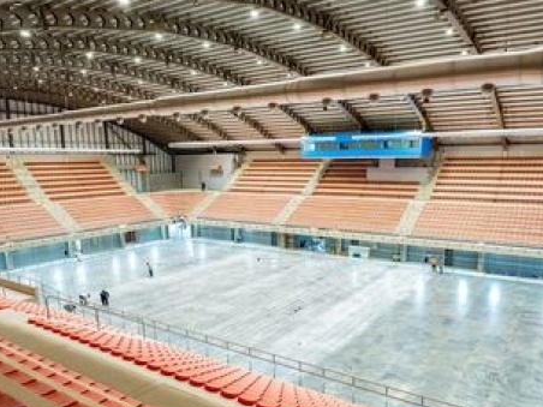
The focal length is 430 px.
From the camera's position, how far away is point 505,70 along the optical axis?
284 inches

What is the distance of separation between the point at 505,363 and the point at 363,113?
1822cm

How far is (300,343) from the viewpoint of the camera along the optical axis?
523 inches

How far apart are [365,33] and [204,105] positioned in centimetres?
794

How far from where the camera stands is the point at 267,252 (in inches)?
1100

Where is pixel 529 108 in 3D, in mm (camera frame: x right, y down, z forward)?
(12723, -4619, 20346)

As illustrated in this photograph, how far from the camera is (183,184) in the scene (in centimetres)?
4133

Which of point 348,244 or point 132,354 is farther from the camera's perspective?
point 348,244

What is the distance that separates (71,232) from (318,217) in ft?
50.6

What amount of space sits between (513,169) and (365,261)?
10.7 m

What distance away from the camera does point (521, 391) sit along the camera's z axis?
9.91m

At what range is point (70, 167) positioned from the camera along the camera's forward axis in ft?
114

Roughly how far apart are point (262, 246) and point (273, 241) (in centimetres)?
84

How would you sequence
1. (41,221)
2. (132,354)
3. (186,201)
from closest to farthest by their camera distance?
(132,354), (41,221), (186,201)

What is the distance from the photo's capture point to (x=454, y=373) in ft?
35.8

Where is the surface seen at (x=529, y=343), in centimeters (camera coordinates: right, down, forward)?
(819, 447, 1259)

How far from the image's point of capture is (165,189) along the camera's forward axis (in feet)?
132

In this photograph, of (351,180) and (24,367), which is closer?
(24,367)

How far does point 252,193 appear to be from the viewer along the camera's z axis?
34454mm

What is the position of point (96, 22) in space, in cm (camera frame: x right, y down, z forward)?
(-530, -555, 1443)

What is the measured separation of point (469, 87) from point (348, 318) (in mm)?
9817

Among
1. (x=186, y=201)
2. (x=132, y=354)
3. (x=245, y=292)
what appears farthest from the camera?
(x=186, y=201)

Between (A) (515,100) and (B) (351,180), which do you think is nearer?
(A) (515,100)
